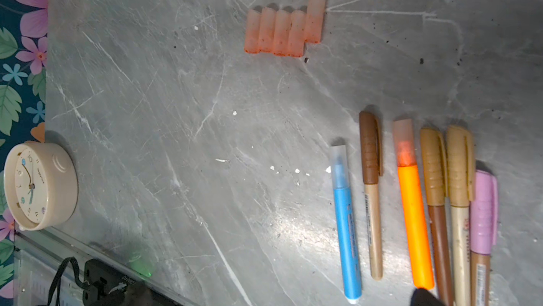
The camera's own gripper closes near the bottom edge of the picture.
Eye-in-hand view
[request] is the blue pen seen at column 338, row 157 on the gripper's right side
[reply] Yes.
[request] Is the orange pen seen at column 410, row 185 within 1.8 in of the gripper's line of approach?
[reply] No.
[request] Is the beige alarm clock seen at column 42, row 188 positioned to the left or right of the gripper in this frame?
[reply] Left.
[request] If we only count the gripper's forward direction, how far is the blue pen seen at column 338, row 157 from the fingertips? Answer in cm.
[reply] 14.3 cm.
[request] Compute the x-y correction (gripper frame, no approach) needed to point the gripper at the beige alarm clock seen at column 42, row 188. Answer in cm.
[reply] Left 34.2 cm and down 11.8 cm.
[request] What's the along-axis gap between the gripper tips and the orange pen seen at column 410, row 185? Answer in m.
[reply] 0.114 m.
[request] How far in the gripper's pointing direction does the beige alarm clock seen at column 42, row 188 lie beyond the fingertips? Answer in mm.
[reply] 251 mm.
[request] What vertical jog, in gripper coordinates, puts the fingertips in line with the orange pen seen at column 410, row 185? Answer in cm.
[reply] Down 2.4 cm.
